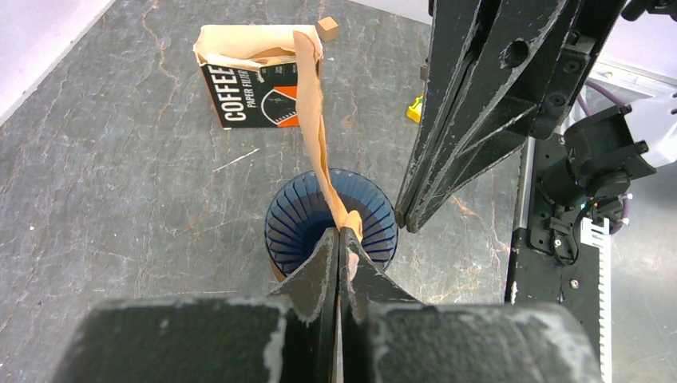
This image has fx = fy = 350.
Is the distance from the camera to point 84,89 smaller than the distance from the camera to point 21,221?
Answer:
no
How big is the depth gap between point 622,96 and point 180,92, in millimetres? Digits only.
Answer:
86
Where along the depth axis is point 383,225, counting from the camera, in millimetres? Digits only.
Answer:
259
For this image, determine the depth of point 56,355. [millimetres] Digits only.
Answer:
361
What's the range from the camera to point 223,215, in millimetres? Digits only.
Answer:
440
